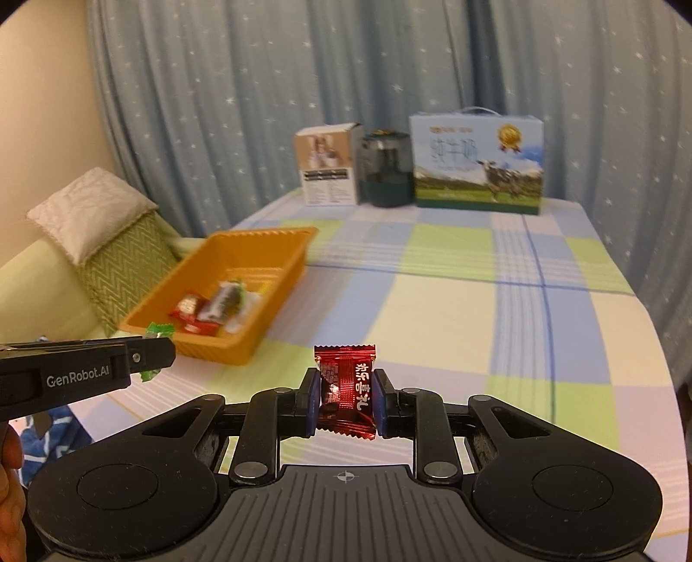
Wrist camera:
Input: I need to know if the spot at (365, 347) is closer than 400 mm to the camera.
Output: yes
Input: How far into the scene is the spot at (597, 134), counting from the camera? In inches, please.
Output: Approximately 21.4 in.
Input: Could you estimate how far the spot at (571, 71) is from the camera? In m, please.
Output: It's about 0.479 m away.
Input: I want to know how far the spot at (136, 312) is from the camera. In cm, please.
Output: 38.1 cm.
